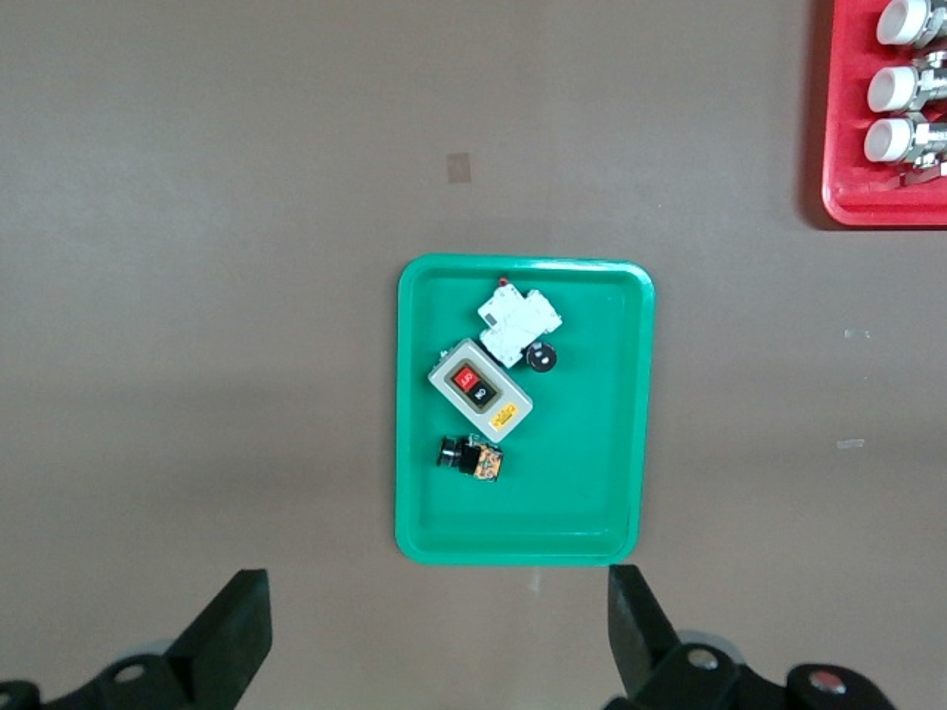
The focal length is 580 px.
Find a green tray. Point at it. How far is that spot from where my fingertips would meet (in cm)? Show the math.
Where the fingertips would meet: at (442, 578), depth ≈ 16.4 cm
Green tray: at (564, 503), depth ≈ 64.2 cm
Forward = object depth - fingertip depth = 64.2 - 16.4 = 47.8 cm
Right of the fingertips ≈ 10.7 cm
Down from the fingertips ≈ 9.7 cm
Total distance = √(forward² + right² + down²) = √(47.8² + 10.7² + 9.7²) = 49.9 cm
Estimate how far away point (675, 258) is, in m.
0.61
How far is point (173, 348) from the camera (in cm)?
59.6
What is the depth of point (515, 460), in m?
0.63
